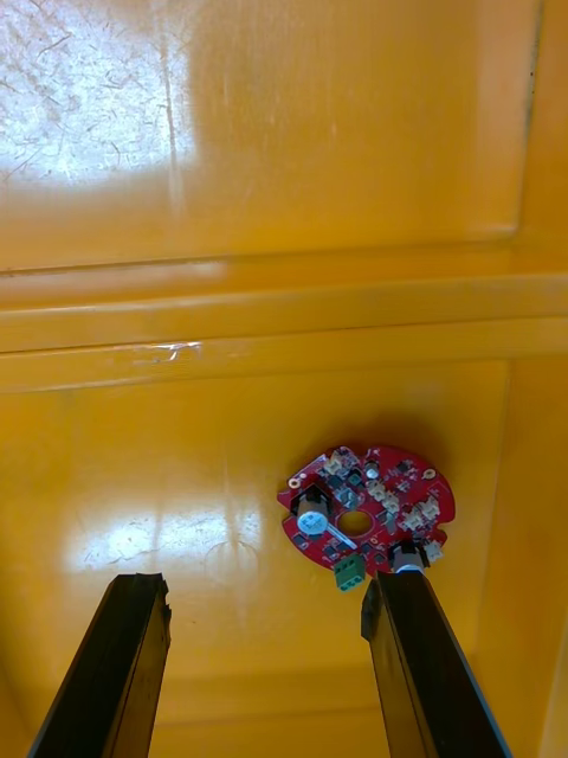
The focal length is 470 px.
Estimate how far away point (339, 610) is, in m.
0.284
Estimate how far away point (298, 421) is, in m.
0.239
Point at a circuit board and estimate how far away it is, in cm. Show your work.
Location: (391, 495)
Endpoints: (290, 512), (455, 508)
Apparent size = sqrt((455 - 290)**2 + (512 - 508)**2) = 165 px
Actual size ~ 8.7 cm
Distance = focal length * actual size / apparent size = 470 * 8.7 / 165 = 24.8 cm
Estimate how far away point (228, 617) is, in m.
0.283
